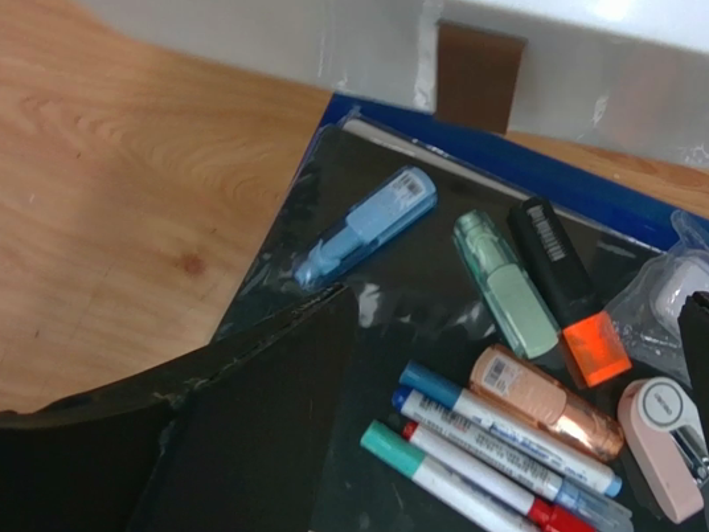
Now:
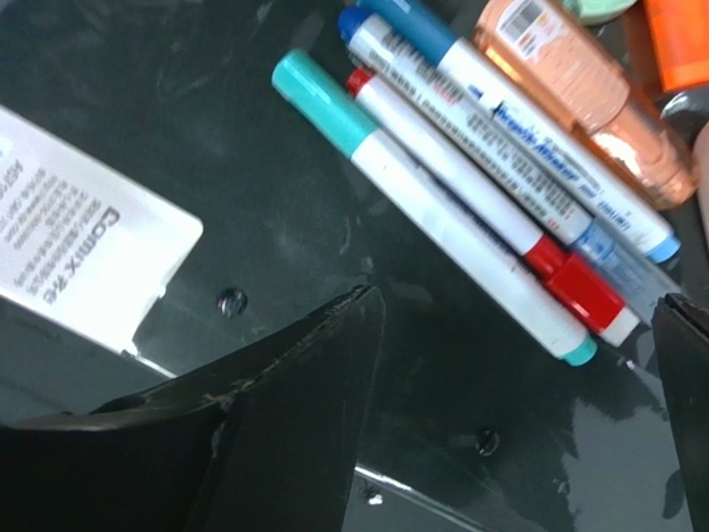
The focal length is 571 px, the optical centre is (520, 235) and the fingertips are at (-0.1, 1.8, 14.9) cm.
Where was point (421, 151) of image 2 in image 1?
[452, 463]
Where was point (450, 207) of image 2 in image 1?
[475, 495]
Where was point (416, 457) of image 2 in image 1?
out of view
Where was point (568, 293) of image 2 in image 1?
[559, 531]
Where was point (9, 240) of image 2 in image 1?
out of view
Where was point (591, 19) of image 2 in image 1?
[535, 358]
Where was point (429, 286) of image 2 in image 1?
out of view
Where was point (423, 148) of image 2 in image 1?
[453, 461]
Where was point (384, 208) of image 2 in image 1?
[435, 506]
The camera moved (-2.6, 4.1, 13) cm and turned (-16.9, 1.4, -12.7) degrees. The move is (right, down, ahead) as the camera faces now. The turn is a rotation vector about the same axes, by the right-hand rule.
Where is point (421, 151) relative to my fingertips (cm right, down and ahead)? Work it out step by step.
In image 1: (452, 463)
Lens distortion: small
Corrected for the turn = (452, 463) rotated by (16.9, -1.4, 12.7) degrees = (415, 265)
Shift in y = 265 − 151 = 114 px
Pixels from centre = 265 − 235 = 30 px
Depth = (focal length × move down − pixels from centre × move ahead) / shift = (571 × 4.1 − 30 × 13) / 114 = (2341.1 − 390) / 114 = 1951.1 / 114 = 17.1 cm
Right of the camera = (x − centre x) × depth / focal length = (421 − 520) × 17.1 / 571 = -3.0 cm
Down from the camera = (y − centre y) × depth / focal length = (151 − 235) × 17.1 / 571 = -2.5 cm
Offset = (right, down, depth) − fingertips = (-3.0, -2.5, 17.1) − (-0.1, 1.8, 14.9) = (-2.9, -4.3, 2.2) cm
Is that point where the fingertips would close? no
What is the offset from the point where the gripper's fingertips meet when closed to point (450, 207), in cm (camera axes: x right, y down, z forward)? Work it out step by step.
In image 1: (475, 495)
Lens distortion: small
Corrected for the turn = (475, 495) rotated by (16.9, -1.4, 12.7) degrees = (431, 297)
Shift in y = 297 − 207 = 90 px
Pixels from centre = 297 − 235 = 62 px
Depth = (focal length × move down − pixels from centre × move ahead) / shift = (571 × 4.1 − 62 × 13) / 90 = (2341.1 − 806) / 90 = 1535.1 / 90 = 17.1 cm
Right of the camera = (x − centre x) × depth / focal length = (450 − 520) × 17.1 / 571 = -2.1 cm
Down from the camera = (y − centre y) × depth / focal length = (207 − 235) × 17.1 / 571 = -0.8 cm
Offset = (right, down, depth) − fingertips = (-2.1, -0.8, 17.1) − (-0.1, 1.8, 14.9) = (-2.0, -2.6, 2.2) cm
Is that point where the fingertips would close? no
